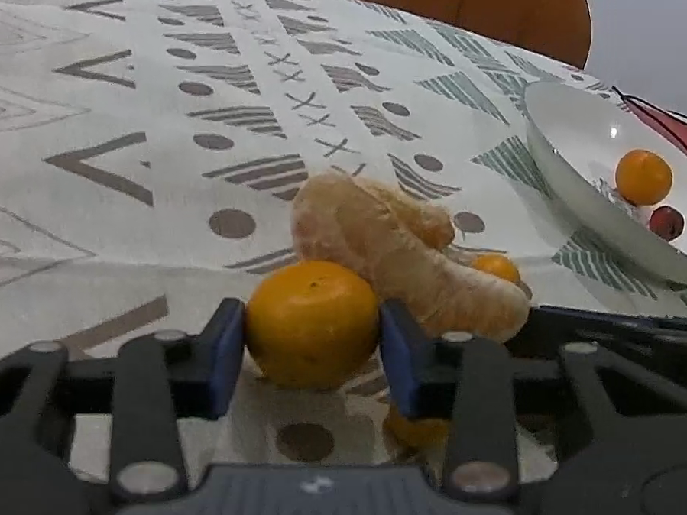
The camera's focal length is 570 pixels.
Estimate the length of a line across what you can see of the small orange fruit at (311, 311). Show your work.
Real size ≈ 3.4 cm
Endpoints: (309, 388), (314, 260)
Size in the image = sqrt((314 - 309)^2 + (388 - 260)^2) = 128 px
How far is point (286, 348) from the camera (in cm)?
13.6
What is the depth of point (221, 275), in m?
0.196
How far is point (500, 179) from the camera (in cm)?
32.3
